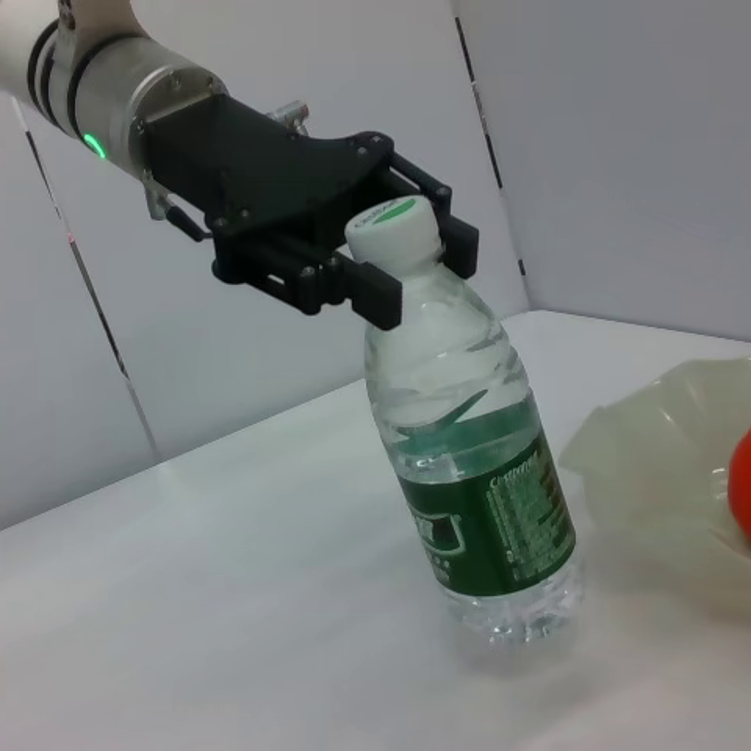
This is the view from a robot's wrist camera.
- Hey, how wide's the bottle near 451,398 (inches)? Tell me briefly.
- The bottle near 451,398: about 2.4 inches.
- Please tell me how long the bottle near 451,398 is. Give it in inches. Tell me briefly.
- I'd put the bottle near 451,398 at 7.5 inches.
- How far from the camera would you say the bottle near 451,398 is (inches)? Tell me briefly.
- It's 14.2 inches away.
